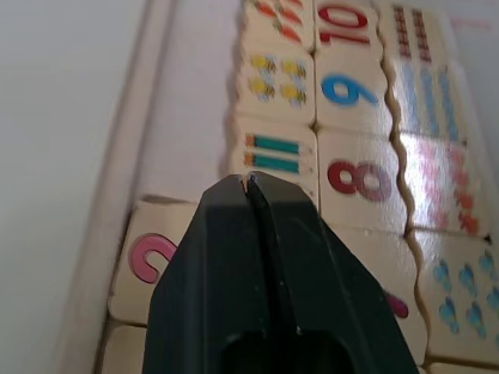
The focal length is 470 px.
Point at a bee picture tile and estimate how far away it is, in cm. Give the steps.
Pixel: (461, 287)
Edge pixels: (455, 236), (476, 362)
Size in pixels = sqrt((476 - 455)**2 + (362 - 236)**2) = 128 px
Physical size ~ 3.6 cm
Distance from the camera = focal length * physical size / size in pixels = 470 * 3.6 / 128 = 13.2 cm
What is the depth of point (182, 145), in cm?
15.1
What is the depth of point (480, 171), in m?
0.163
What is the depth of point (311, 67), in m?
0.175
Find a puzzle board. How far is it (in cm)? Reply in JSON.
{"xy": [169, 152], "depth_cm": 14.9}
